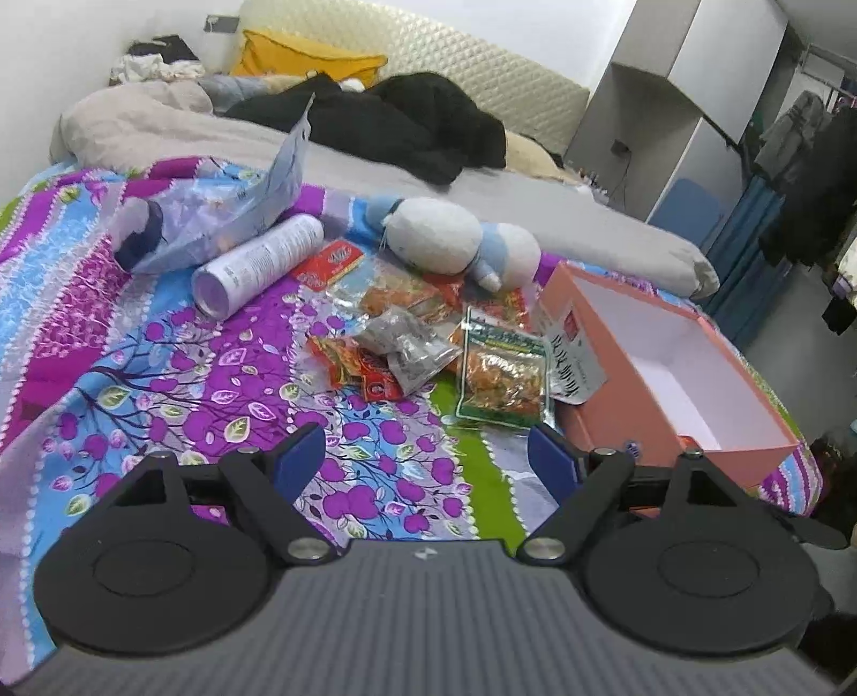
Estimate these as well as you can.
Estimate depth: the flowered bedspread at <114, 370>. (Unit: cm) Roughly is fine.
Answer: Looks like 24 cm.
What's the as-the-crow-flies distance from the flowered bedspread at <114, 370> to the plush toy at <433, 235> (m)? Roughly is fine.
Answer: Straight line: 0.41 m.
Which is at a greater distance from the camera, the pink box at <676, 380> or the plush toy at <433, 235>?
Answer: The pink box is deeper.
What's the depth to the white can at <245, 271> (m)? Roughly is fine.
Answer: Somewhere near 0.38 m.
